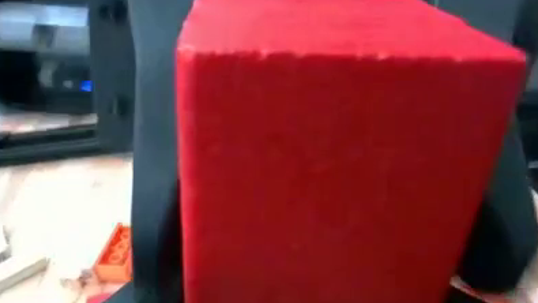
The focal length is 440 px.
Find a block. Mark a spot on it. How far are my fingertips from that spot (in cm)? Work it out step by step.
Where the fingertips would meet: at (265, 243), depth ≈ 11.0 cm
Block: at (331, 190), depth ≈ 4.8 cm
Ahead = object depth − fingertip depth = 4.8 − 11.0 = -6.2 cm
Right of the fingertips ≈ 0.2 cm
Down from the fingertips ≈ -1.6 cm
Distance = √(ahead² + right² + down²) = √((-6.2)² + 0.2² + (-1.6)²) = 6.4 cm
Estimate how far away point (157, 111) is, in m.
0.072
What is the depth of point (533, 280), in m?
0.392
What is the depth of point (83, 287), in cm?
43.7
